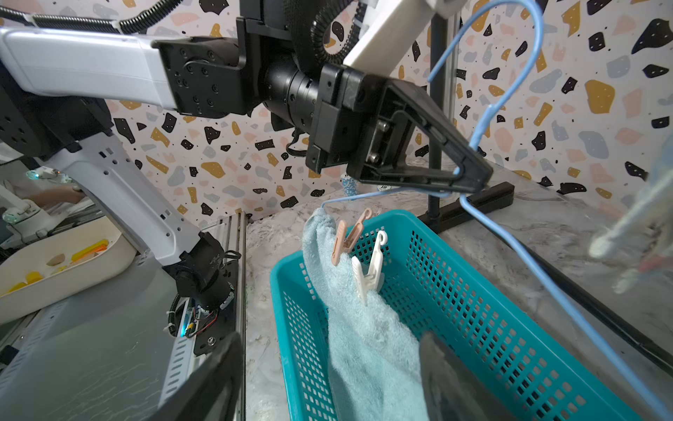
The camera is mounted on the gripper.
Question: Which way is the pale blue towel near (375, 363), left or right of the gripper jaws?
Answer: Right

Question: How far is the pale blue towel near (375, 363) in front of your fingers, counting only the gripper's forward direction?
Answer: 4.8in

